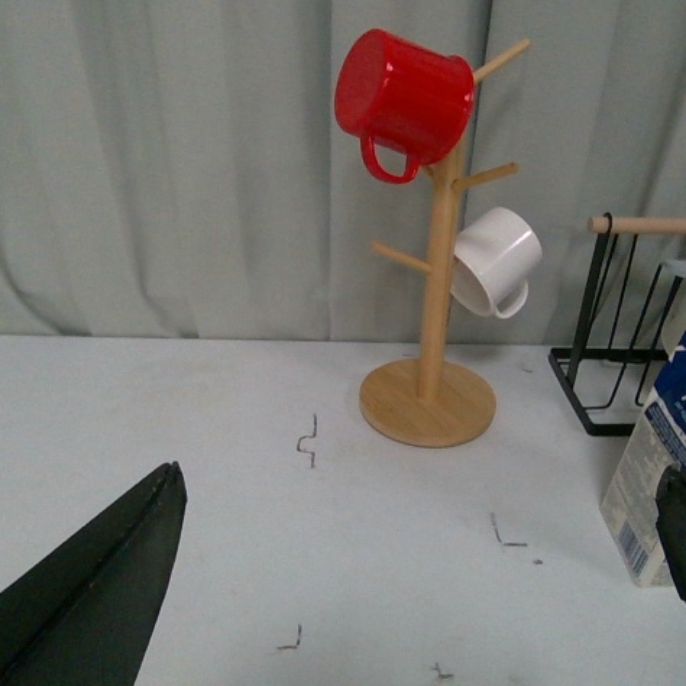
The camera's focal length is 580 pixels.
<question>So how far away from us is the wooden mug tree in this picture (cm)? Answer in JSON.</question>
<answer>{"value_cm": 52.1}</answer>
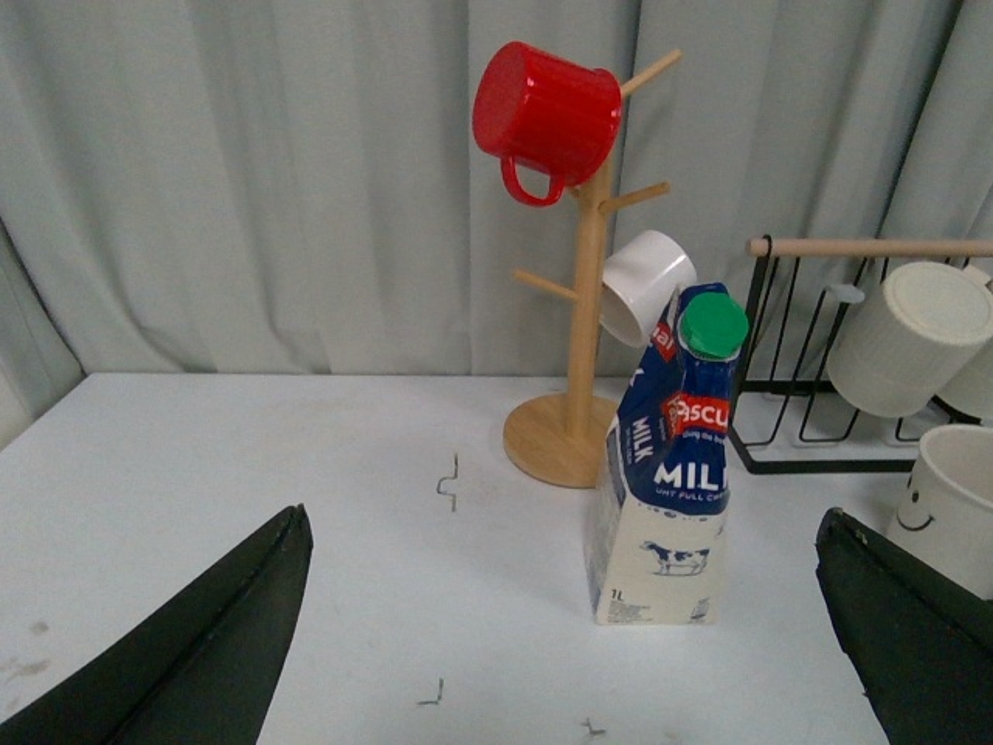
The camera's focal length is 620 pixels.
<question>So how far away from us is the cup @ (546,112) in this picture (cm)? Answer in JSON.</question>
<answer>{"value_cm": 35.2}</answer>
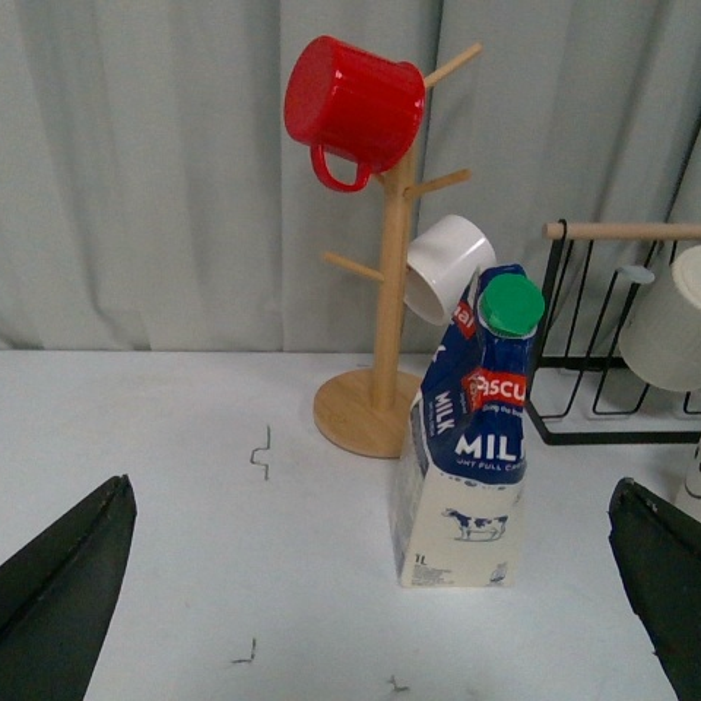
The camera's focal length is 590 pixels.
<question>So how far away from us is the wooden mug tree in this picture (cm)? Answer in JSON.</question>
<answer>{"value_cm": 53.0}</answer>
